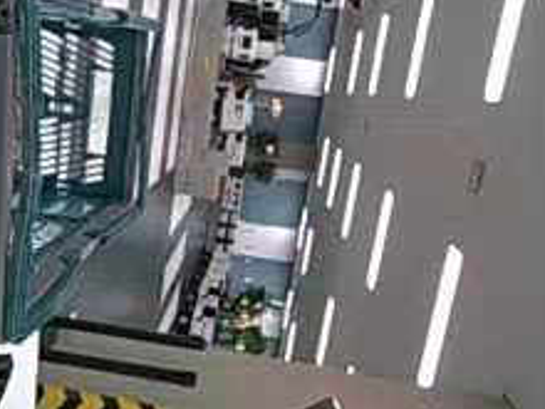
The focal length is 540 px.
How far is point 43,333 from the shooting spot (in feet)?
9.201

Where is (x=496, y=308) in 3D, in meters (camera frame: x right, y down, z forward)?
(1.441, 0.675, 3.661)

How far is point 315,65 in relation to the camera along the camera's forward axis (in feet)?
35.232

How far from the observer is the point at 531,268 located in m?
3.318

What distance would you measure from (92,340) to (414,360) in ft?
9.786

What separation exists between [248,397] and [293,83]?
8647mm

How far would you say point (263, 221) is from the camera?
1099.9cm

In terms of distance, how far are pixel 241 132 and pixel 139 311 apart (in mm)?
4714

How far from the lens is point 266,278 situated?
1099.4cm

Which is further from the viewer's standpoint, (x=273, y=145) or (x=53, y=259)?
(x=273, y=145)

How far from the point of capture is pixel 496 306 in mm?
3665

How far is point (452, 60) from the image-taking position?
5267 millimetres

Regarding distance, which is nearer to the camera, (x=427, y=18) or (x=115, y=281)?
(x=115, y=281)

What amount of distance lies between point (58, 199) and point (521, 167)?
3.598 m

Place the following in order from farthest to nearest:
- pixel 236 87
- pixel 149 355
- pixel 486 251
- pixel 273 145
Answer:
pixel 273 145
pixel 236 87
pixel 486 251
pixel 149 355

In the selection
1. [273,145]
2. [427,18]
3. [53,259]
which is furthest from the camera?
[273,145]

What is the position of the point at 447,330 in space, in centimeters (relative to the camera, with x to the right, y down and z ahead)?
(134.1, 98.2, 434.9)

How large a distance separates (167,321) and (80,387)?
5.623 m

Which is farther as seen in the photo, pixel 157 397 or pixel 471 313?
pixel 471 313

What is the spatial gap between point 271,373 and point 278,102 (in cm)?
807.0

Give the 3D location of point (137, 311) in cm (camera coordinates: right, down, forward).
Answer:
(-143.6, 113.0, 560.0)

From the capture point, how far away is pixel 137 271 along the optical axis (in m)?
5.250

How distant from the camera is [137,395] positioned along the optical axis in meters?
2.657
